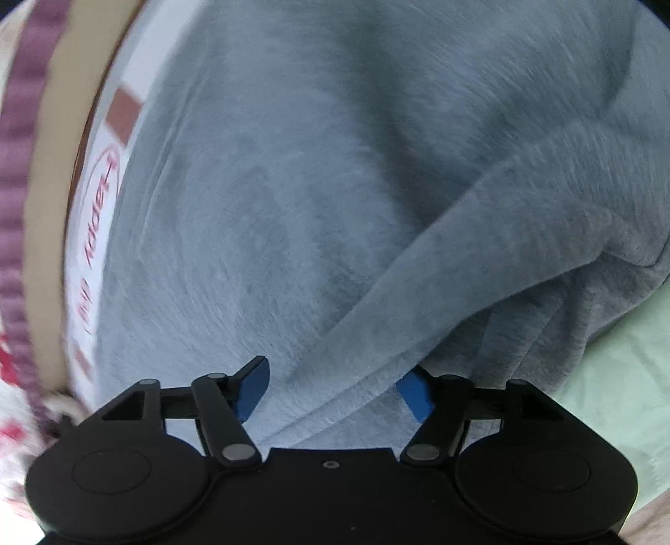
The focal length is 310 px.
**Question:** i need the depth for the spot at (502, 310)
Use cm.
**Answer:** 11.2 centimeters

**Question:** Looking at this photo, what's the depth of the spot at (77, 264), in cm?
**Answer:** 30.4 centimeters

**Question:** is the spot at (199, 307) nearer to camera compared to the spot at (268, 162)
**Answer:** no

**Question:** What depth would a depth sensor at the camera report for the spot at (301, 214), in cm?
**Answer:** 15.0 centimeters

